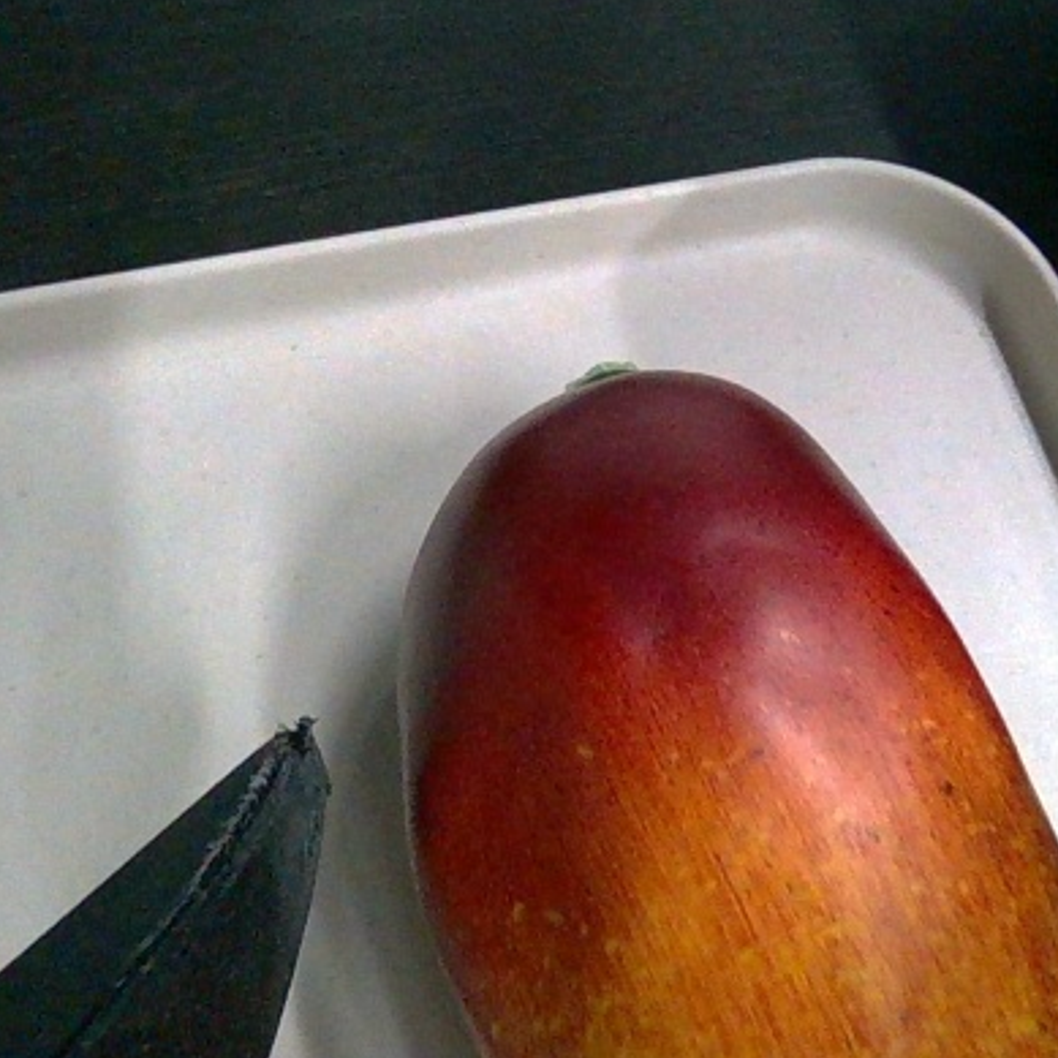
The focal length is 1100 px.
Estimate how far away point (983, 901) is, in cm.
8.9
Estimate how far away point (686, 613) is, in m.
0.097
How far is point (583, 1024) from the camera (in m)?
0.087
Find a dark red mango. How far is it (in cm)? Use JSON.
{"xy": [746, 771], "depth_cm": 8.9}
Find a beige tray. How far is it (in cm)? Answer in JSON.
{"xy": [93, 499], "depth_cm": 15.9}
